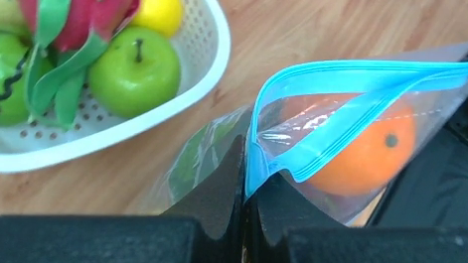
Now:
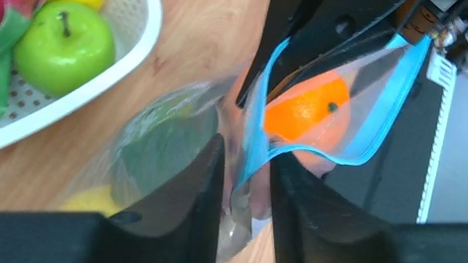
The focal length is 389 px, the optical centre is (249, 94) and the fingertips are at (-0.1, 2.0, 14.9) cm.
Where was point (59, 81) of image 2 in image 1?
[124, 103]
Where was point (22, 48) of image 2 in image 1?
[97, 68]
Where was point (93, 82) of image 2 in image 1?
[156, 112]
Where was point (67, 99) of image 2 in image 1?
[129, 125]
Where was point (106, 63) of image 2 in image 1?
[171, 91]
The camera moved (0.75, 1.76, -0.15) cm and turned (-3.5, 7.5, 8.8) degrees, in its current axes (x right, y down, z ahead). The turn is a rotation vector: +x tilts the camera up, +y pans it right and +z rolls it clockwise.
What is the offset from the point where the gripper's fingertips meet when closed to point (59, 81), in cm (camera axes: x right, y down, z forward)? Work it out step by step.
Match in image 1: (124, 103)
Lens distortion: small
Corrected for the turn = (124, 103) rotated by (3.5, -7.5, -8.8) degrees = (67, 103)
Shift in y = 103 - 81 = 22 px
Pixels from centre = 103 - 94 = 9 px
Depth = (focal length × move down - pixels from centre × move ahead) / shift = (389 × 1.76 - 9 × (-0.15)) / 22 = (684.64 - (-1.35)) / 22 = 685.99 / 22 = 31.2 cm
Right of the camera ≈ -15.4 cm
Down from the camera ≈ -1.0 cm
Offset = (right, down, depth) - fingertips = (-15.4, -1.0, 31.2) - (-0.1, 2.0, 14.9) = (-15.3, -3.0, 16.3) cm
Between the fingers? no
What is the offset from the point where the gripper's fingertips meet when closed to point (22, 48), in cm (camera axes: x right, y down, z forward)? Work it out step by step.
Match in image 1: (97, 68)
Lens distortion: small
Corrected for the turn = (97, 68) rotated by (3.5, -7.5, -8.8) degrees = (30, 71)
Shift in y = 71 - 48 = 23 px
Pixels from centre = 71 - 94 = -23 px
Depth = (focal length × move down - pixels from centre × move ahead) / shift = (389 × 1.76 - (-23) × (-0.15)) / 23 = (684.64 - 3.45) / 23 = 681.19 / 23 = 29.6 cm
Right of the camera ≈ -17.4 cm
Down from the camera ≈ -3.6 cm
Offset = (right, down, depth) - fingertips = (-17.4, -3.6, 29.6) - (-0.1, 2.0, 14.9) = (-17.3, -5.6, 14.7) cm
Between the fingers? no
